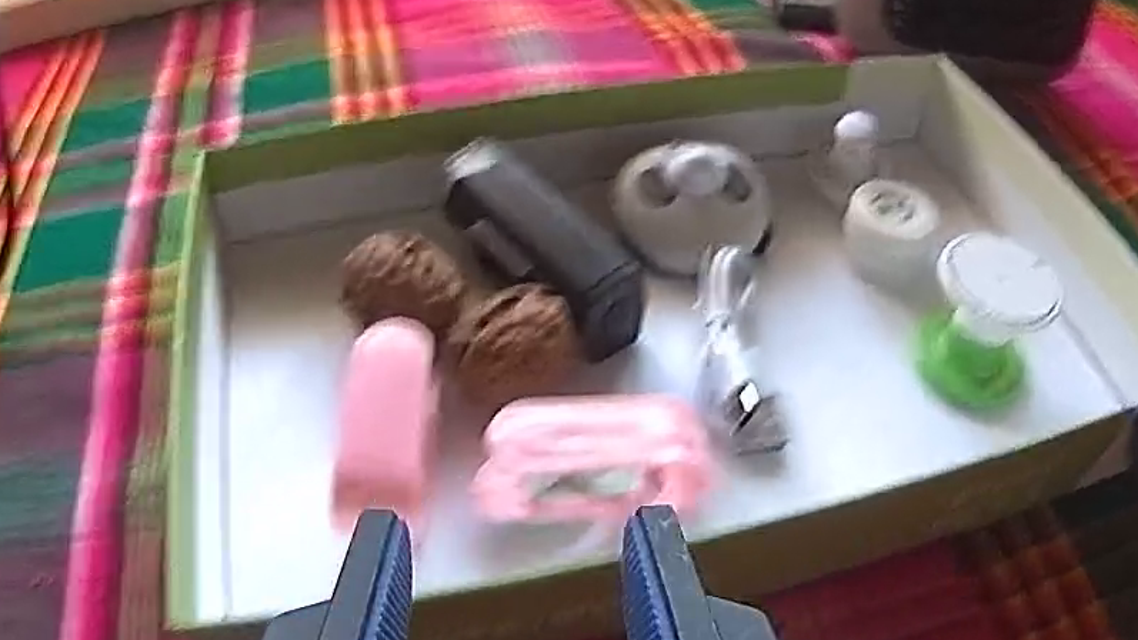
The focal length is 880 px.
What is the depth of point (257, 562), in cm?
18.0
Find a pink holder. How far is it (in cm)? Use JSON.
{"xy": [600, 462], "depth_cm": 17.1}
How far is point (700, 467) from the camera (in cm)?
17.4
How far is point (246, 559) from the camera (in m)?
0.18
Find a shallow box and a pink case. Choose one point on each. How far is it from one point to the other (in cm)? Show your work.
Shallow box: pixel (286, 469), depth ≈ 19.9 cm
Pink case: pixel (389, 412), depth ≈ 18.1 cm
Offset in the image plane ≈ 3.2 cm
Depth offset = 19.9 − 18.1 = 1.8 cm
Straight-line distance = √(offset in the image plane² + depth offset²) = √(3.2² + 1.8²) = 3.7 cm
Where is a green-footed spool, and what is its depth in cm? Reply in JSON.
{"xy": [985, 326], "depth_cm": 19.2}
